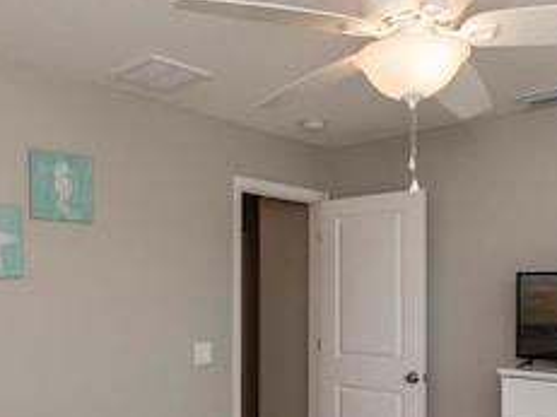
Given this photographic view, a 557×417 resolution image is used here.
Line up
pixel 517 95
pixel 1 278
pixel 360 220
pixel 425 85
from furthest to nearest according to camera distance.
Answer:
pixel 360 220
pixel 517 95
pixel 1 278
pixel 425 85

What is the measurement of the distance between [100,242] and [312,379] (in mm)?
1866

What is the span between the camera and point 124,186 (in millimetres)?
3052

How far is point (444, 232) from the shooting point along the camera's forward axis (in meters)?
3.72

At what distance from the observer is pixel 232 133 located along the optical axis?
3.62 metres

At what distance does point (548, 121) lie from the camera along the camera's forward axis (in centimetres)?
339

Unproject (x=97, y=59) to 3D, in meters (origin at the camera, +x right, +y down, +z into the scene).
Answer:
(-0.77, -0.62, 2.65)

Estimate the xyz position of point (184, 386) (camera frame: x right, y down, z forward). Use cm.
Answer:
(-52, 97, 322)

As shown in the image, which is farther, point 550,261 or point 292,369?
point 292,369

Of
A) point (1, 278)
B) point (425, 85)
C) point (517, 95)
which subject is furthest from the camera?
point (517, 95)

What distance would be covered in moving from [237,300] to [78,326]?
103 cm

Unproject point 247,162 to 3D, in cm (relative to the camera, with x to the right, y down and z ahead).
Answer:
(-20, -25, 369)

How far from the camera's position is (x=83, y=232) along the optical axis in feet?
9.37

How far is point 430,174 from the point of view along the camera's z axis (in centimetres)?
382

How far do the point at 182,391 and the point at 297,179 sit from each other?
1.56 m

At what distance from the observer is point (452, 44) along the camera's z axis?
1.52 meters

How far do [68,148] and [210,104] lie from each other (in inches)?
31.2

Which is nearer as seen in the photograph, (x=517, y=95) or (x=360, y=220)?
(x=517, y=95)

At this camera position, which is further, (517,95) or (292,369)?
(292,369)

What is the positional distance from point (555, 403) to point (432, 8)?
2.15 m

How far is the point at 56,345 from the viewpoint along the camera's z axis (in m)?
2.69

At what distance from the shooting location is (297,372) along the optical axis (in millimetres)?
4343

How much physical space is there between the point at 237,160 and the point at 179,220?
562 mm
